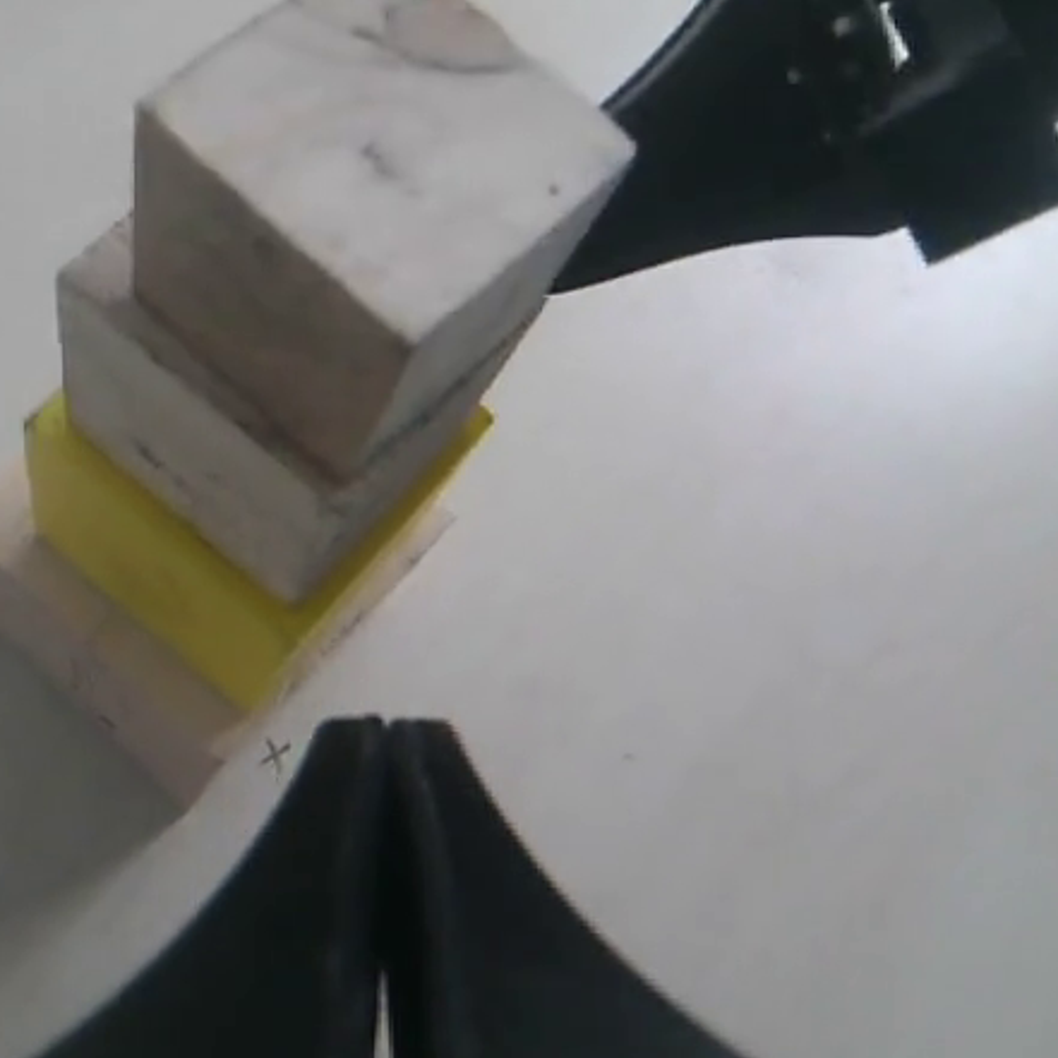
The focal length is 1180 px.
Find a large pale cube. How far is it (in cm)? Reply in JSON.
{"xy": [370, 185], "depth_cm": 12.5}
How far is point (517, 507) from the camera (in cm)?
37.3
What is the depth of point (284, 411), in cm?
15.1
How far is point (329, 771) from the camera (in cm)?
10.2
